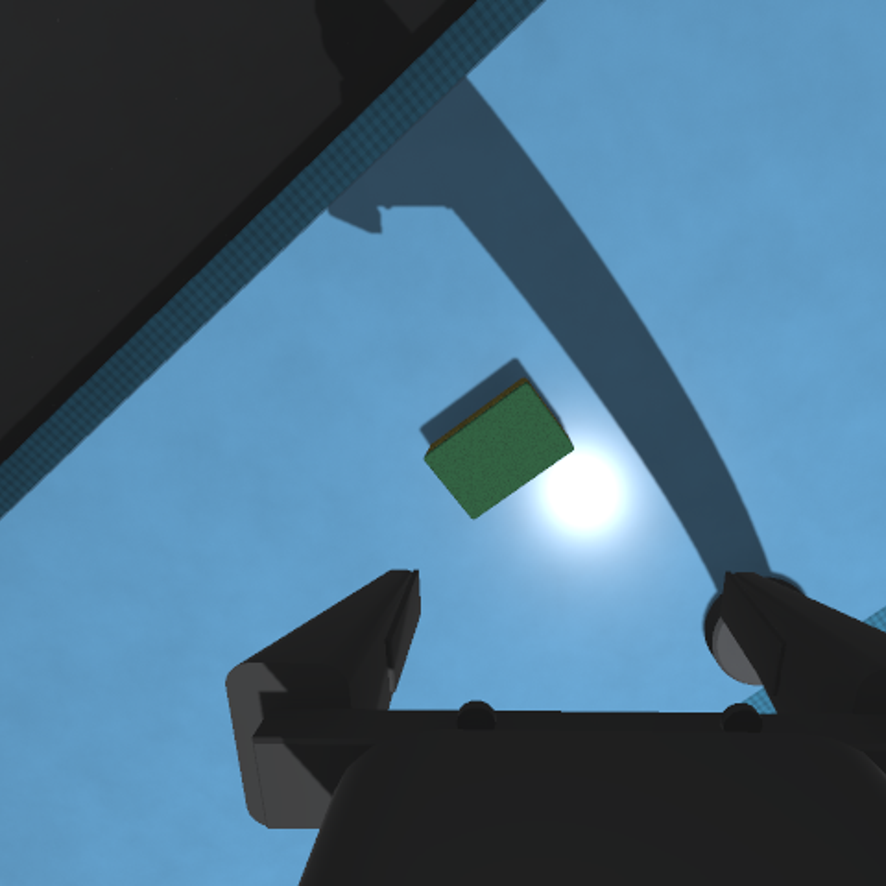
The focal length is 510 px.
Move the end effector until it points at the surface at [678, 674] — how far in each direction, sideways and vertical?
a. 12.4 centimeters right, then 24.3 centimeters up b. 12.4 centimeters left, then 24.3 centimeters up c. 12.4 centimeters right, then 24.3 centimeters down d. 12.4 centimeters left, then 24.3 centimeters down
c.
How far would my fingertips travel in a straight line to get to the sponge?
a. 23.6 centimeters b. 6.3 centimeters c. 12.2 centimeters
a.
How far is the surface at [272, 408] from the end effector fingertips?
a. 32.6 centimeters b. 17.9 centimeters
a.
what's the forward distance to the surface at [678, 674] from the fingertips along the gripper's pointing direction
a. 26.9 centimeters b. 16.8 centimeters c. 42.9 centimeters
a.
